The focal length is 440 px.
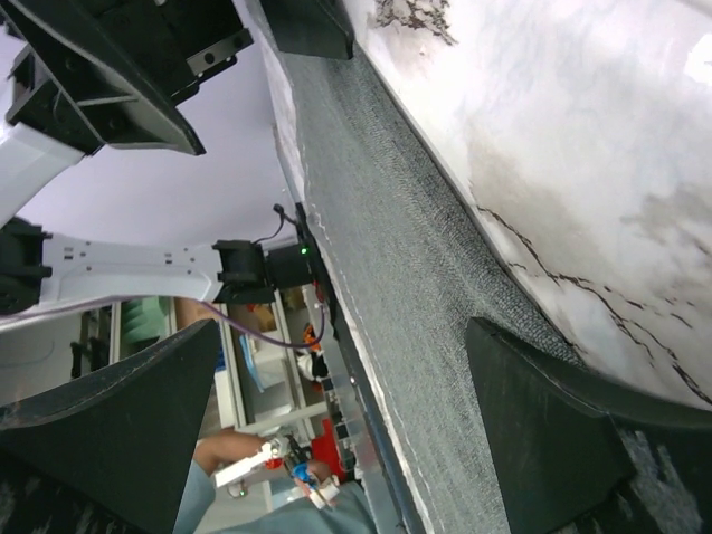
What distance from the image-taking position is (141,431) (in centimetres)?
9.6

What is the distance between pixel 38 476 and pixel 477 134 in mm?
118

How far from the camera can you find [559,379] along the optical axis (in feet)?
0.293

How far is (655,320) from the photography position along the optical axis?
0.251 ft

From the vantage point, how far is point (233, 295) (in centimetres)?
59.0

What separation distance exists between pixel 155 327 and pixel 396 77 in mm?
2863

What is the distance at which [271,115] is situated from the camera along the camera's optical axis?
768 mm

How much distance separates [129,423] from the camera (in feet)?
0.301

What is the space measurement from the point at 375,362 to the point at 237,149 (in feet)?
1.863

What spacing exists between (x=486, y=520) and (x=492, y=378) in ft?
0.370

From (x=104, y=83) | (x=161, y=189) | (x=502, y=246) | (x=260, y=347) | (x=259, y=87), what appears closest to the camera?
(x=502, y=246)

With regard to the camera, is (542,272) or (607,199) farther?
(542,272)

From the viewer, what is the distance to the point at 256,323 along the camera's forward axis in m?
2.783

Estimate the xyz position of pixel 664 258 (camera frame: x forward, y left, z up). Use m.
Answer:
(0.072, -0.051, 0.001)

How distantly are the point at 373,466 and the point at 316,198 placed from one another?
1.317ft

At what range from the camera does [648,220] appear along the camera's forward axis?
7.3 cm

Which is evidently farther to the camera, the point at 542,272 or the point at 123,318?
the point at 123,318

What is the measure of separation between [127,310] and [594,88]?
10.162 feet

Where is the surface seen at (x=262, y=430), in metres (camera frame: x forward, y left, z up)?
(2.268, 0.487, -0.850)

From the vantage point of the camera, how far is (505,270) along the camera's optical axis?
123 mm

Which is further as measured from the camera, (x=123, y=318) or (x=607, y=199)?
(x=123, y=318)

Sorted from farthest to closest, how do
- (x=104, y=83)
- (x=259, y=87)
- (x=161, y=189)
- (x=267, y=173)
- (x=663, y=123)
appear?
1. (x=267, y=173)
2. (x=161, y=189)
3. (x=259, y=87)
4. (x=104, y=83)
5. (x=663, y=123)

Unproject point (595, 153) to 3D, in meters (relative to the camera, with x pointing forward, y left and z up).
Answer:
(0.080, -0.044, 0.021)
